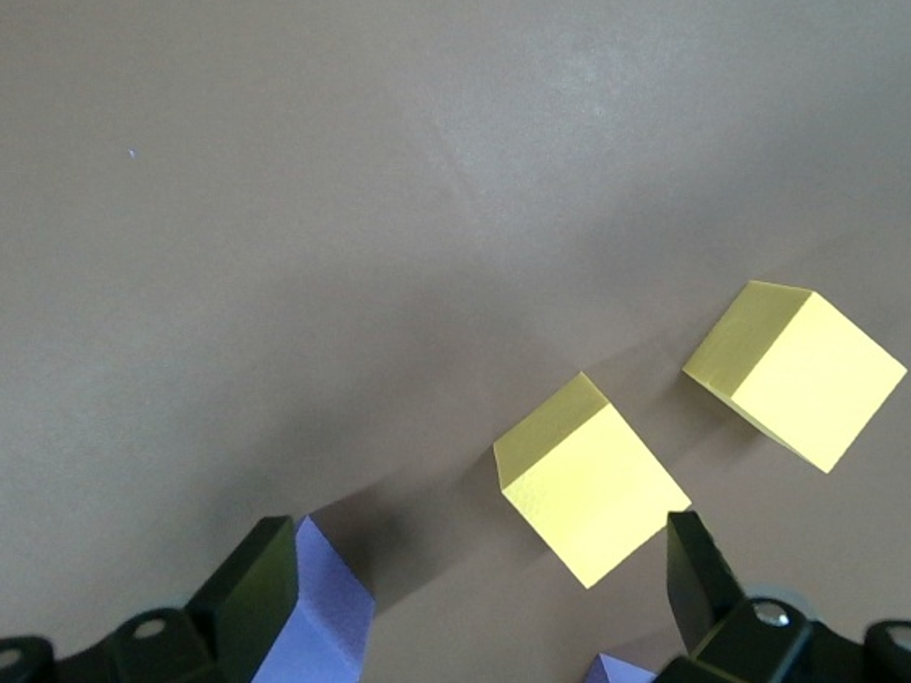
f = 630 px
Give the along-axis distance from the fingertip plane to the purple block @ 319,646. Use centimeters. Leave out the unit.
9.4
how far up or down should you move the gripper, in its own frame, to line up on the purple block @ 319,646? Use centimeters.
down 10.3
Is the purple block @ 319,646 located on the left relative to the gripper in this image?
yes
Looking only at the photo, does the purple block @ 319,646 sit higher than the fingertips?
no
